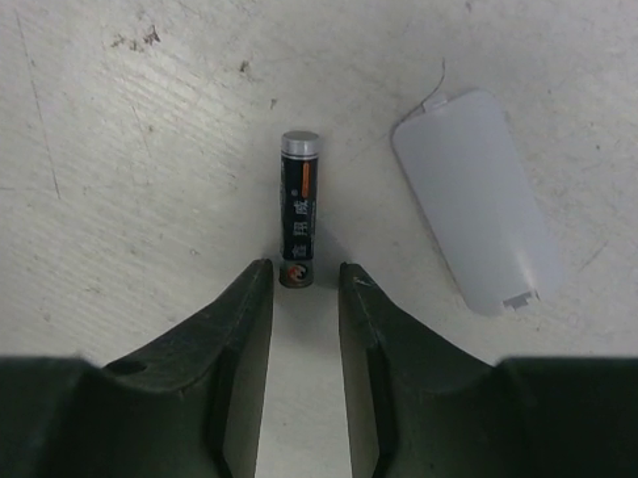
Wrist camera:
* **distance from fingertips to the battery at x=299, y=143:** 4 cm.
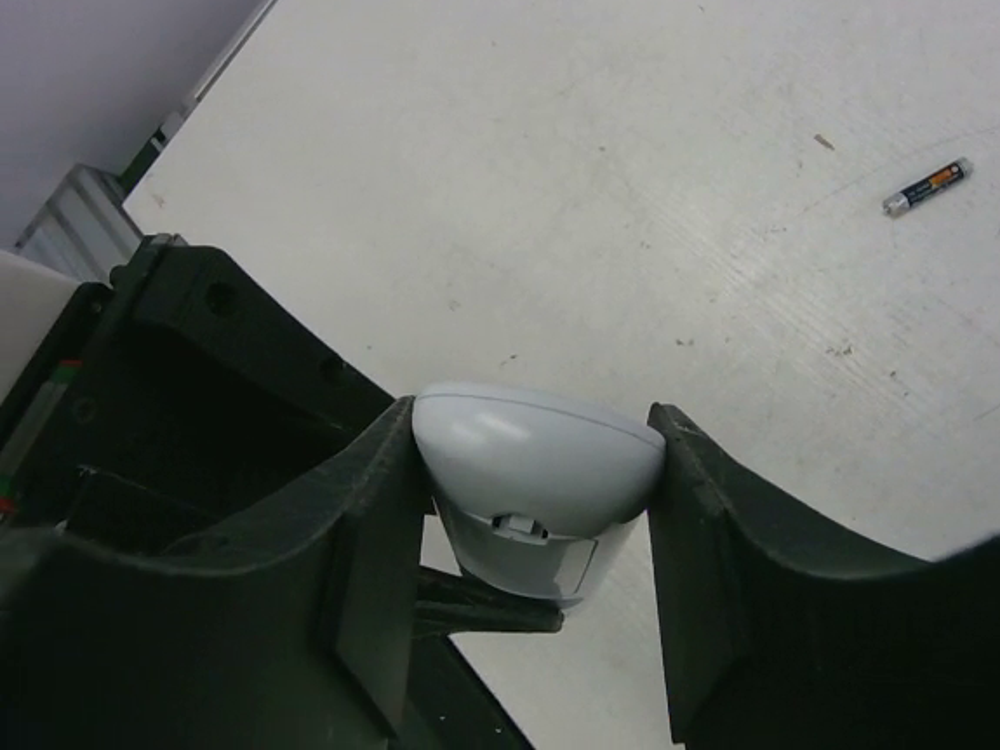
* **distance from fingertips to the battery:** 29 cm.
